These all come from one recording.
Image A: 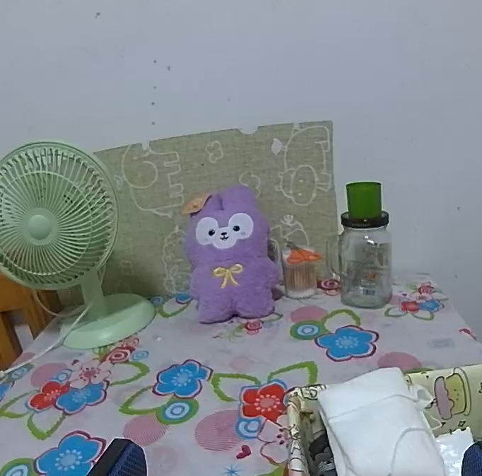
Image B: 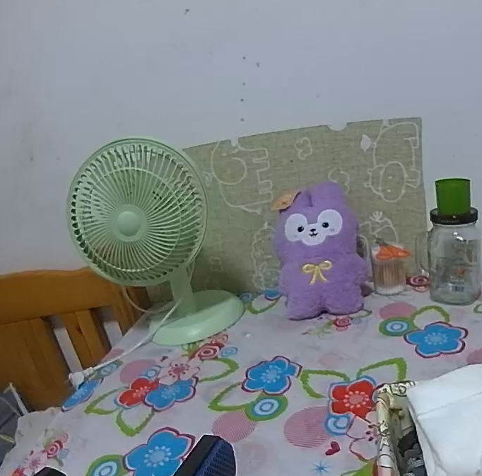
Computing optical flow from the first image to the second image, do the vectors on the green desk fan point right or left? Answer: right
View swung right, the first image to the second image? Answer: no
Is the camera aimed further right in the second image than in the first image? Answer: no
